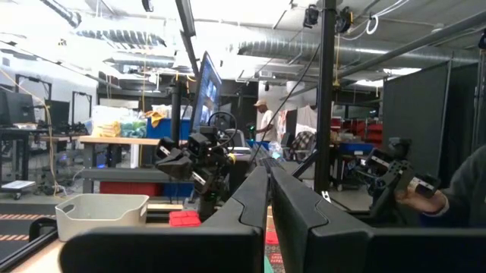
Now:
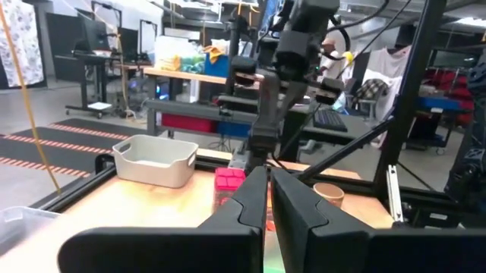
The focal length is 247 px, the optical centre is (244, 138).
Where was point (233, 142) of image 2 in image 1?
[181, 203]
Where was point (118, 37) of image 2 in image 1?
[46, 109]
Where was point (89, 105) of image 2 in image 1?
[3, 185]
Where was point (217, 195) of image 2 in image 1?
hidden
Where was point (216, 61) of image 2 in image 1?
[158, 125]
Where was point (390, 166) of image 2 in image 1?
[323, 192]
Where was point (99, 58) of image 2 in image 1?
[22, 130]
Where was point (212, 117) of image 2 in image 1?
[156, 179]
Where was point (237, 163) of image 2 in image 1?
[189, 210]
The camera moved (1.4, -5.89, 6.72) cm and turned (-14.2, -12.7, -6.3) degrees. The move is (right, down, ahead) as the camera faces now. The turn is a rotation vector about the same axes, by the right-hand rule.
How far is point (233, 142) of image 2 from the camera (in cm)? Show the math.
Same point in image 1: (181, 203)
Lens distortion: small
Corrected for the turn = (181, 203) rotated by (14.2, 12.7, 6.3) degrees = (235, 135)
Shift in y = 135 - 142 = -7 px, too small to triangulate
Depth by eye ~ 236.0 cm
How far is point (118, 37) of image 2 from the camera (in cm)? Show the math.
Same point in image 1: (46, 109)
Lens distortion: small
Corrected for the turn = (46, 109) rotated by (14.2, 12.7, 6.3) degrees = (121, 34)
Shift in x = 121 - 118 = 3 px, too small to triangulate
Depth by eye ~ 378.9 cm
